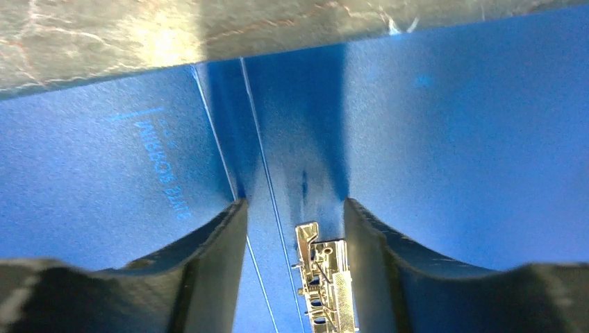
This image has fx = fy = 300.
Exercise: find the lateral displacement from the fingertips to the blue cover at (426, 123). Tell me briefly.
About 6.1cm right.

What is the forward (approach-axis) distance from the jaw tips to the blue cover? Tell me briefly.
Something like 2.3cm.

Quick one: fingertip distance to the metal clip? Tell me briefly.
Estimated at 7.6cm.

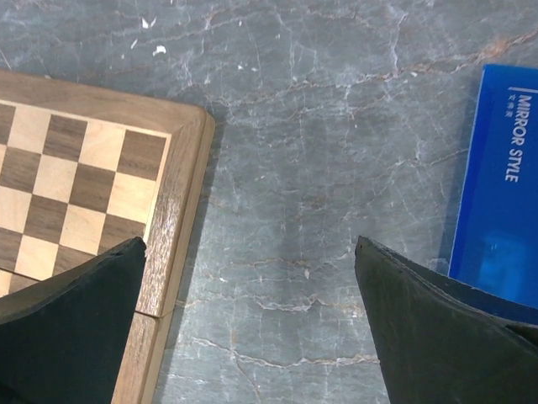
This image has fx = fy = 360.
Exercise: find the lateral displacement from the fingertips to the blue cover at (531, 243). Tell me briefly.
About 16.9cm right.

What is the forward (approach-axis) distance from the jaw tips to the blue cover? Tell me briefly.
Something like 3.6cm.

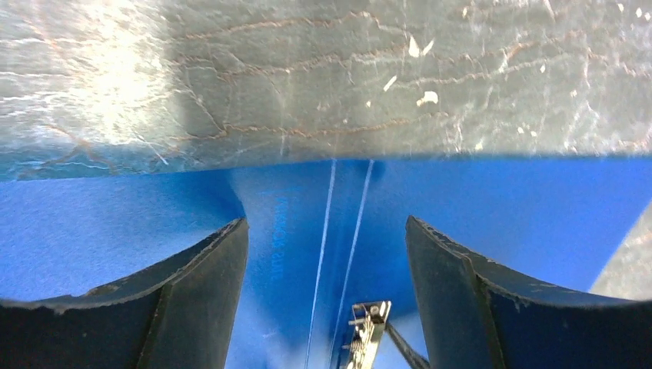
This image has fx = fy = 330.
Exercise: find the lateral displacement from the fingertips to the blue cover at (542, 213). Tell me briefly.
About 14.6cm right.

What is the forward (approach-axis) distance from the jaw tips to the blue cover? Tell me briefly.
Something like 4.8cm.

